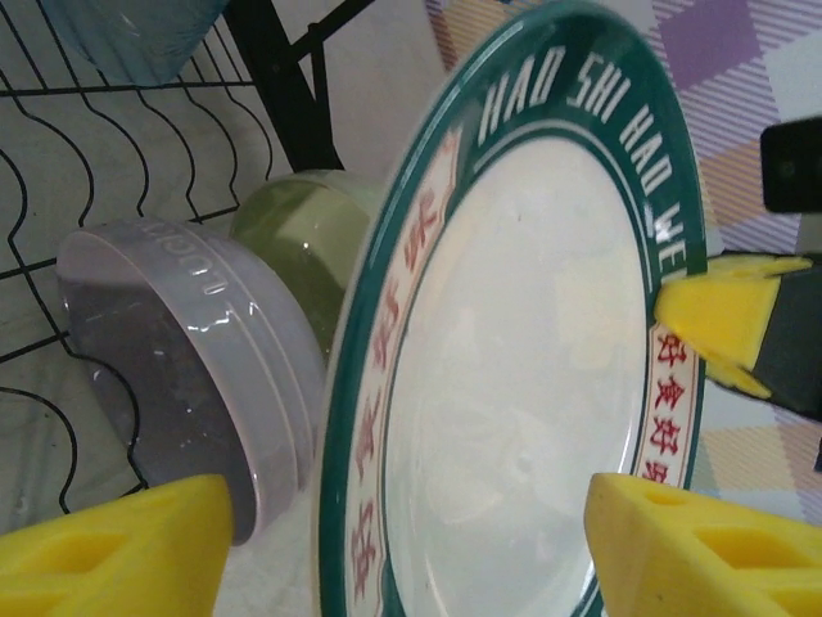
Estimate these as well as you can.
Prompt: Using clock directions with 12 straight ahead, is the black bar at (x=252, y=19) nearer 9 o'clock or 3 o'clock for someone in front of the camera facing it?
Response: 3 o'clock

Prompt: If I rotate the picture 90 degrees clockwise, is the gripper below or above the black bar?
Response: below

